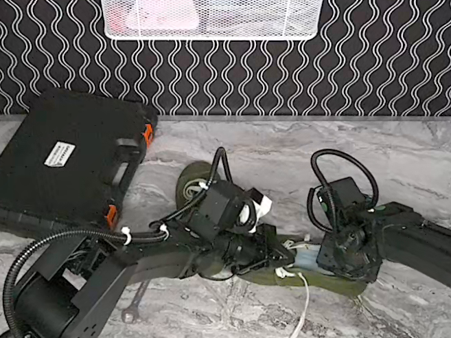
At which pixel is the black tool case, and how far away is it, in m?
(60, 140), 1.089 m
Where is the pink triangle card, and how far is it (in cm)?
(166, 3), 88.1 cm
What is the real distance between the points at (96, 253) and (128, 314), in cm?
37.1
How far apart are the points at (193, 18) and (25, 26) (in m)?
0.40
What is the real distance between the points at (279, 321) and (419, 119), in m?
0.65
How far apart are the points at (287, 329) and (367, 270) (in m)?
0.17
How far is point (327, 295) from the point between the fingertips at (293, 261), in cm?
10.6
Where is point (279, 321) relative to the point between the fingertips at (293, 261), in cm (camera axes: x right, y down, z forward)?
-2.5, 10.9, 0.4
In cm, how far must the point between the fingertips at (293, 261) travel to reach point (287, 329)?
12.0
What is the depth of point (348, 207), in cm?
77.8
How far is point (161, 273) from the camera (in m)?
0.68
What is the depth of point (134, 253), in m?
0.59
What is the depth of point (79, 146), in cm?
108.4
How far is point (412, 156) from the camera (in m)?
1.17
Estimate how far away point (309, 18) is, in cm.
91.7
